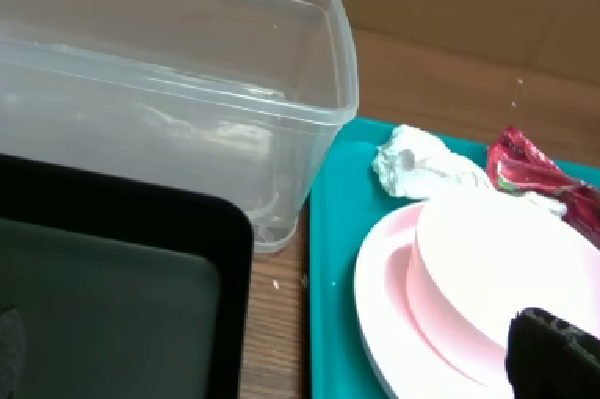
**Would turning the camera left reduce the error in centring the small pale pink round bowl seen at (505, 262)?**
No.

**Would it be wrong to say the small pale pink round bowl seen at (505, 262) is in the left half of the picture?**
Yes.

